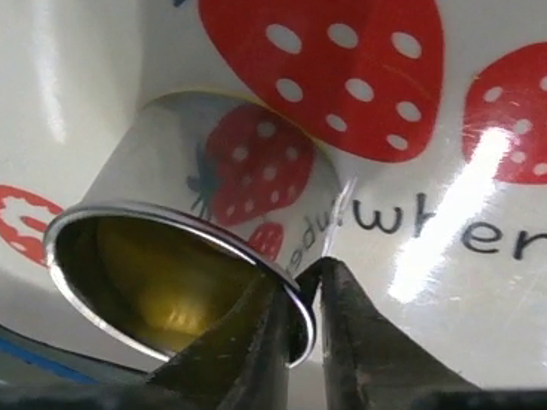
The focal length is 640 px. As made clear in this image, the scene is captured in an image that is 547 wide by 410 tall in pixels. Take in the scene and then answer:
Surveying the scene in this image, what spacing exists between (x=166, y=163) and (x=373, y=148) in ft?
0.14

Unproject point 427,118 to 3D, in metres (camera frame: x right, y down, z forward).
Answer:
(0.030, -0.017, 0.124)

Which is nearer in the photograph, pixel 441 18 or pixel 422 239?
pixel 441 18

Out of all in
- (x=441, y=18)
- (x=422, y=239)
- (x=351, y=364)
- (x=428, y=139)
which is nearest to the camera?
(x=351, y=364)

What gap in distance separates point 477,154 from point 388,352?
5.4 cm

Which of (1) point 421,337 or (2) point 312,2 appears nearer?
(2) point 312,2

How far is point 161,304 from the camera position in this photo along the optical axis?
0.504 ft

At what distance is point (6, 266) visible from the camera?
0.25 metres

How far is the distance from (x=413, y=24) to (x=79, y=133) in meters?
0.10

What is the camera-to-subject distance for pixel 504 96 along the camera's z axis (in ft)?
0.37

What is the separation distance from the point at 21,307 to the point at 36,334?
0.01m

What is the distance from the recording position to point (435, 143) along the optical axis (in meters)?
0.13

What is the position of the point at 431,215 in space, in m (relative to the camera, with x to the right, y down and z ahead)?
(0.036, 0.002, 0.145)

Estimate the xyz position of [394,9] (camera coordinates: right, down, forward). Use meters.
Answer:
(0.021, -0.034, 0.109)

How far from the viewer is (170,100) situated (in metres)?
0.14

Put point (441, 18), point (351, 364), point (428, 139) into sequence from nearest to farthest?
point (351, 364) → point (441, 18) → point (428, 139)

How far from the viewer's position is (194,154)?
13.0 cm

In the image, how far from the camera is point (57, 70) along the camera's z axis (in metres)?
0.15

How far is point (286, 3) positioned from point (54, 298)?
17.1cm

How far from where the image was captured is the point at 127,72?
0.14m

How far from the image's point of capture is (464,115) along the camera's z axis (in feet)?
0.40

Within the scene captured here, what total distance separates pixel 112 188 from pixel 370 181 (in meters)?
0.06
